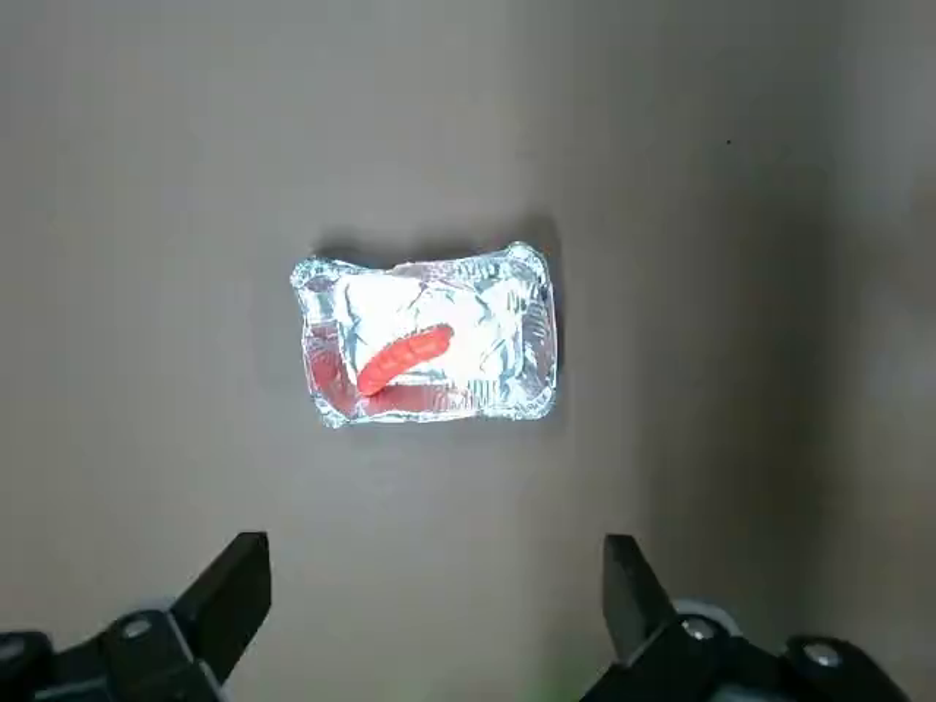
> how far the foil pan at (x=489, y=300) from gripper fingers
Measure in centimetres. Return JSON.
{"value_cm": 37.9}
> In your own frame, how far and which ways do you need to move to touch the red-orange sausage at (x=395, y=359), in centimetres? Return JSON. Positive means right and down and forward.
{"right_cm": -6.8, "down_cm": -0.3, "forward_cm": 37.8}
